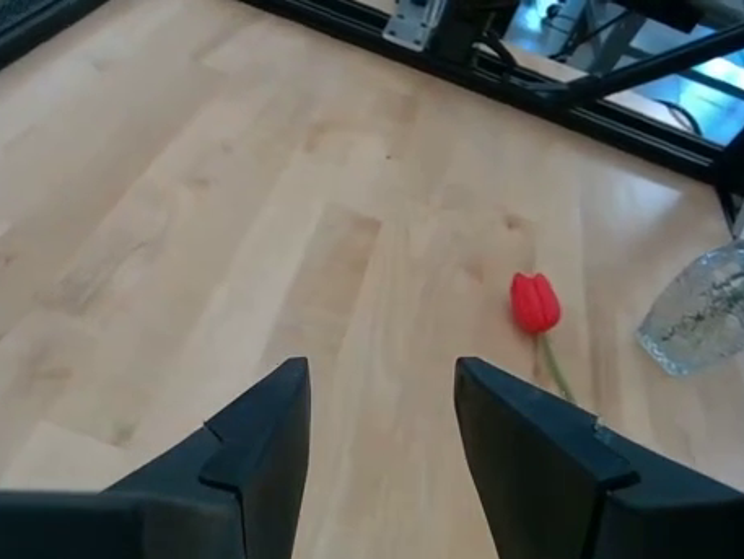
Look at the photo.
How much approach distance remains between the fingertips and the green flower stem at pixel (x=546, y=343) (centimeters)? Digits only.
27.6

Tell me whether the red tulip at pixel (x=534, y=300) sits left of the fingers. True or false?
false

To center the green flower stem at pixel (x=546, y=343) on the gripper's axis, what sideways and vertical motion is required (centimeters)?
right 15.3, then down 11.6

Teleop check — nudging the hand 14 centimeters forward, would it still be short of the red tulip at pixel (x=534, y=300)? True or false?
true

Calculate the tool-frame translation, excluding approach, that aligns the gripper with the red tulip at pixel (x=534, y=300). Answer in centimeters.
right 13.9, then down 8.0

